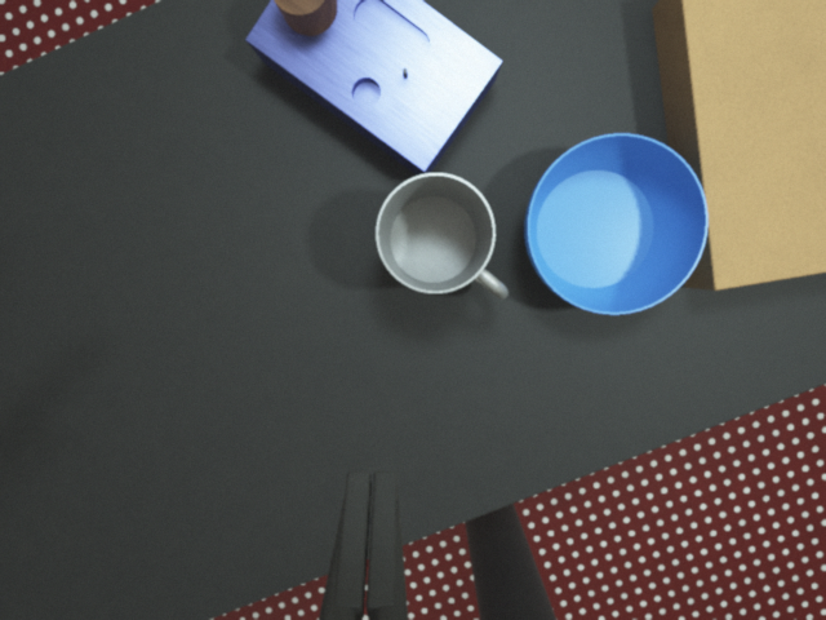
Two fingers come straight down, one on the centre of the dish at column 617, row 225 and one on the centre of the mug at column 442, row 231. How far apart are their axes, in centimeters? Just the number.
15.1
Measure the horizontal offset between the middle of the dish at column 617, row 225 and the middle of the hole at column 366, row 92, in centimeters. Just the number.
23.6
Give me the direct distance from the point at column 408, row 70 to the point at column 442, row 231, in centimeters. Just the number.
14.1
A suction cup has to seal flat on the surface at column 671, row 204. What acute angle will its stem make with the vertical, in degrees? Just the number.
64
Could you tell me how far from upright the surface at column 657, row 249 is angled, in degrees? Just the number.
36
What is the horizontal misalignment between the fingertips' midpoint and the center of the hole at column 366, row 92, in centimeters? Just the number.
20.2
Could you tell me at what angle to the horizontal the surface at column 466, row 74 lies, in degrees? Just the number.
0
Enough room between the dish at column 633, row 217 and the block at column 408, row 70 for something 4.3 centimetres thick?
yes
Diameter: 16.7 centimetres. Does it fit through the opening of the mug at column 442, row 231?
no
